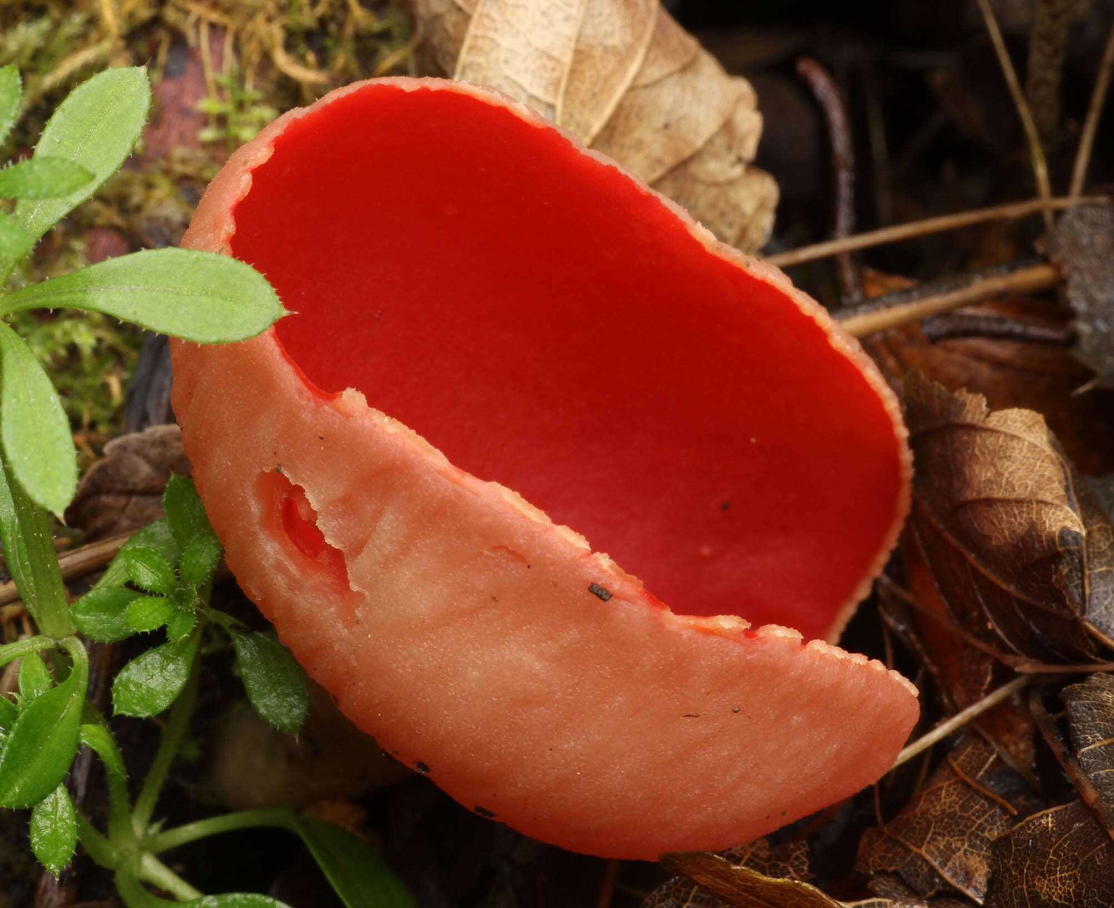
Q: How far back from the lens is the green plant stem at x=167, y=750 in millimetres?
A: 76 mm
Q: How far back from the lens is the dry brown leaf at x=951, y=823 in millimetres?
A: 78 mm
Q: How far back from the lens is the surface at x=789, y=99 in millimetres?
A: 111 mm
Q: How far back from the lens is the dry twig at x=942, y=300 in millimetres?
A: 94 mm
Q: How far back from the lens is the green leaf at x=89, y=138 in millimetres?
A: 67 mm
Q: How far back from the lens is the surface at x=1006, y=283 in millimetres?
A: 94 mm
Q: distance camera the surface at x=493, y=42
In millimetres, please.
A: 89 mm
Q: Could you estimate how far the surface at x=349, y=375 is from the camera in millimetres?
A: 85 mm
